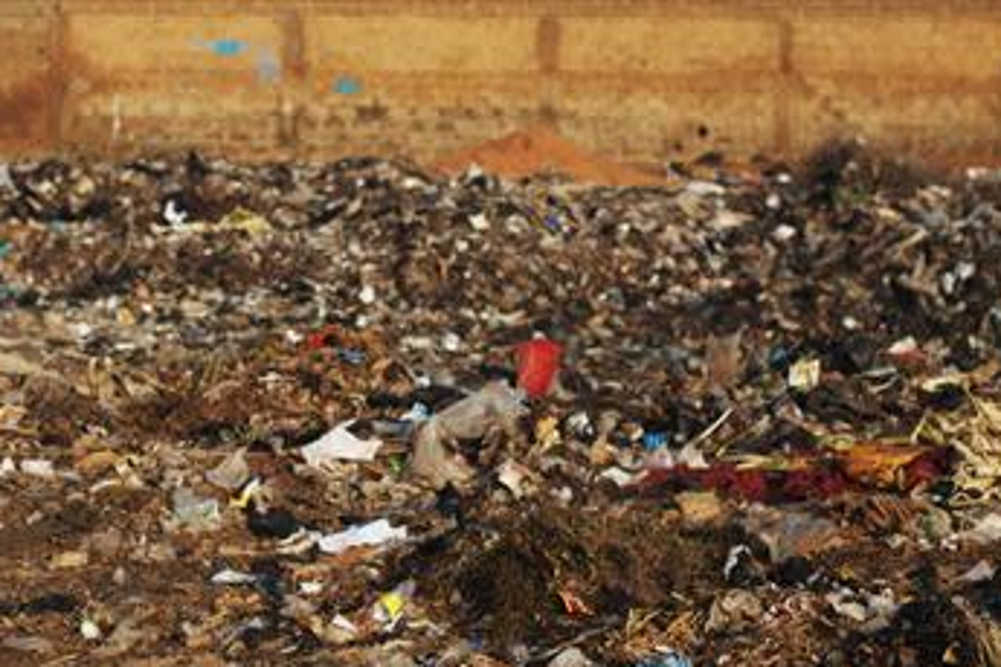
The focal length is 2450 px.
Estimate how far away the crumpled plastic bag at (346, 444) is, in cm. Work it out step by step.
Edge pixels: (300, 453), (382, 441)
Actual span ~ 35.4 cm
Apparent span = sqrt((382 - 300)**2 + (453 - 441)**2) = 83 px
Depth = focal length * actual span / apparent span = 2450 * 35.4 / 83 = 1044.9 cm
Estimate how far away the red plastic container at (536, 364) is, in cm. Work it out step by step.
Edge pixels: (537, 337), (537, 399)
Actual span ~ 29.3 cm
Apparent span = 399 - 337 = 62 px
Depth = focal length * actual span / apparent span = 2450 * 29.3 / 62 = 1157.8 cm
